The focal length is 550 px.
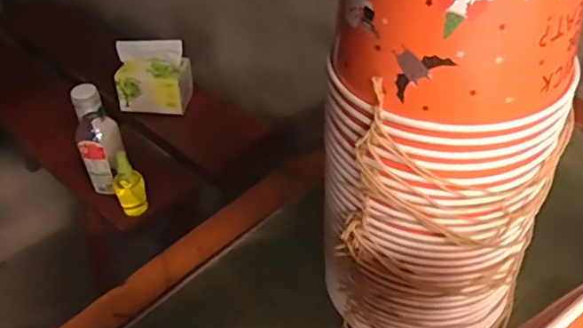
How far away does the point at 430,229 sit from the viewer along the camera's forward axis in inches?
15.08

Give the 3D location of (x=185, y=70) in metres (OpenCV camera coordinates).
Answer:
(-0.209, -0.183, 1.070)

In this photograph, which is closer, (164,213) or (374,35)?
(374,35)

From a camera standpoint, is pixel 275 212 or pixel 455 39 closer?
pixel 455 39

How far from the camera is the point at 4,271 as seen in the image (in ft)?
4.647

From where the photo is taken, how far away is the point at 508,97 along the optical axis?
0.316 m

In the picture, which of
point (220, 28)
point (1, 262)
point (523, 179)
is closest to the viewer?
point (523, 179)

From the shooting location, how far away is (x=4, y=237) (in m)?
1.456

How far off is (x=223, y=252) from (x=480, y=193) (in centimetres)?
29.6

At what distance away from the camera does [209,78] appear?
1.408 m

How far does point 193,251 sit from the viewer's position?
0.587 metres

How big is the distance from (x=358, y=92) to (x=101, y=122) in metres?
0.623

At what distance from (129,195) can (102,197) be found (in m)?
0.057

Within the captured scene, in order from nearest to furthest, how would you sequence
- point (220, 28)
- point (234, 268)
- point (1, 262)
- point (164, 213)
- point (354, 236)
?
point (354, 236) → point (234, 268) → point (164, 213) → point (220, 28) → point (1, 262)

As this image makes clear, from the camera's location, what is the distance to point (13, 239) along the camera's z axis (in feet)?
4.769

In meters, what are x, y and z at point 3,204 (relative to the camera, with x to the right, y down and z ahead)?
(-0.798, 0.110, 1.512)

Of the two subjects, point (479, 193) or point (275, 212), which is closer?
point (479, 193)

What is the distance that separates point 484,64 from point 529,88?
0.121ft

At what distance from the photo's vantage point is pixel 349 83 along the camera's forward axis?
0.348 meters

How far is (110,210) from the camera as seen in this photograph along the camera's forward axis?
0.918m

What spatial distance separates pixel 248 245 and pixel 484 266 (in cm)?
24.4

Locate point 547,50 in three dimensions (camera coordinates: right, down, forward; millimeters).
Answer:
(140, -63, 308)

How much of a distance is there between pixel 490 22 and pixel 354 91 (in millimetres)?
91
